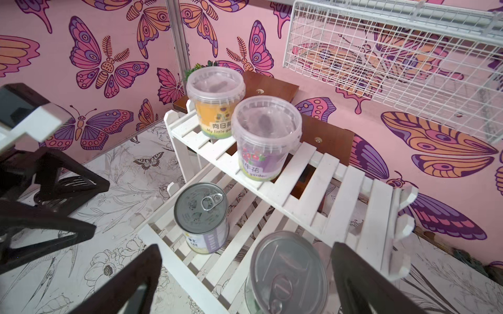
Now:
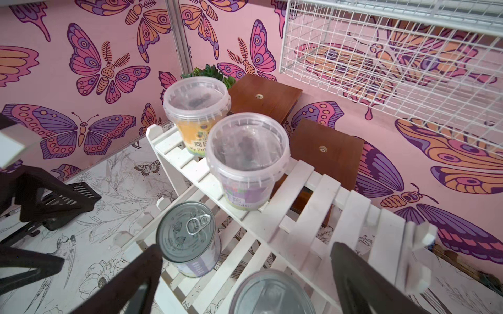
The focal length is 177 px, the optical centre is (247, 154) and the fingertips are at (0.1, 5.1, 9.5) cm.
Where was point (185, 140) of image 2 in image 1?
[203, 123]
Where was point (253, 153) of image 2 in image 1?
[272, 127]
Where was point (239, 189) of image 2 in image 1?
[262, 156]
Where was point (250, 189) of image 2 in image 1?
[271, 155]
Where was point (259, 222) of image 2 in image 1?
[273, 190]
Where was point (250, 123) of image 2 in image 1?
[265, 105]
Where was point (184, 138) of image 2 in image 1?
[201, 121]
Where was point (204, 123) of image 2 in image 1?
[224, 106]
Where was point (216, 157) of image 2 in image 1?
[243, 127]
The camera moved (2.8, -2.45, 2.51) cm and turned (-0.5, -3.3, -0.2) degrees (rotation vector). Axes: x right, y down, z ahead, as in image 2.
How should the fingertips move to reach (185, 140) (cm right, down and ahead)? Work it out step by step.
Same point in image 1: (203, 123)
Lens distortion: small
With the camera's turn undone = (203, 123) rotated by (0.5, 3.3, 0.2) degrees = (214, 122)
Disparity in x = 214 - 185 = 29 px
Pixels from centre = 214 - 247 = -33 px
Depth = (focal length · move right - pixels from centre · move ahead) / disparity = (177 · 2.8 - (-33) · 2.51) / 29 = (495.6 - (-82.83)) / 29 = 578.43 / 29 = 19.9 cm
Right of the camera ≈ -6.9 cm
Down from the camera ≈ -1.4 cm
Offset = (right, down, depth) - fingertips = (-6.9, -1.4, 19.9) - (0.1, 5.1, 9.5) = (-7.0, -6.5, 10.4) cm
Between the fingers? no
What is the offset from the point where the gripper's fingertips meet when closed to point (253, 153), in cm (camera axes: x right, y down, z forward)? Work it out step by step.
Same point in image 1: (272, 127)
Lens distortion: small
With the camera's turn undone = (272, 127) rotated by (0.5, 3.3, 0.2) degrees = (283, 125)
Disparity in x = 283 - 253 = 30 px
Pixels from centre = 283 - 247 = 36 px
Depth = (focal length · move right - pixels from centre · move ahead) / disparity = (177 · 2.8 - 36 · 2.51) / 30 = (495.6 - 90.36) / 30 = 405.24 / 30 = 13.5 cm
Right of the camera = (x - centre x) · depth / focal length = (253 - 247) · 13.5 / 177 = 0.5 cm
Down from the camera = (y - centre y) · depth / focal length = (153 - 154) · 13.5 / 177 = -0.1 cm
Offset = (right, down, depth) - fingertips = (0.5, -0.1, 13.5) - (0.1, 5.1, 9.5) = (0.4, -5.2, 4.0) cm
Between the fingers? no
